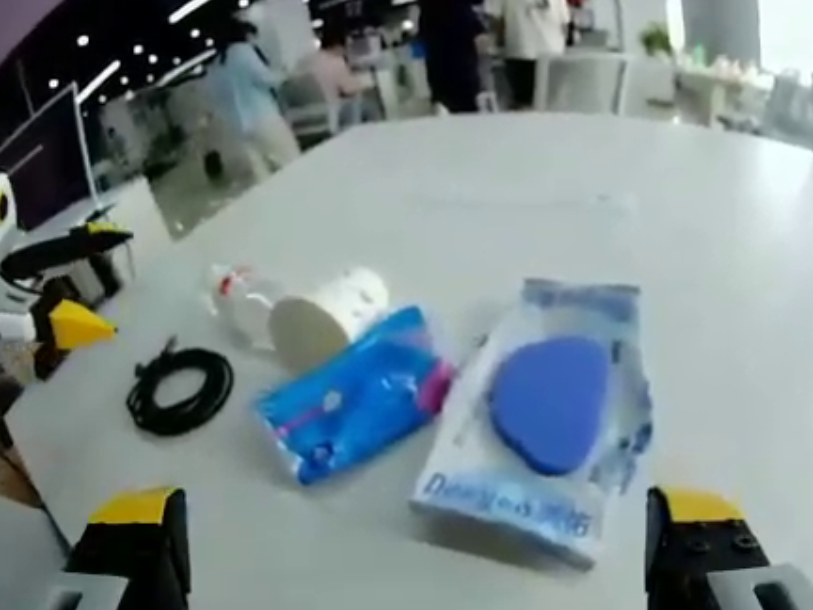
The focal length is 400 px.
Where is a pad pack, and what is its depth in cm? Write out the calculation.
Position in the image: (360, 400)
Opposite edges: (278, 450), (435, 353)
Apparent span = √((435 - 278)² + (450 - 353)²) = 185 px
Real span ≈ 12.1 cm
Distance from the camera = focal length × real span / apparent span = 400 × 12.1 / 185 = 26.2 cm
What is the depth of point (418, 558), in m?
0.18
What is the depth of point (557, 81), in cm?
131.4
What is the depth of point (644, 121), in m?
0.77
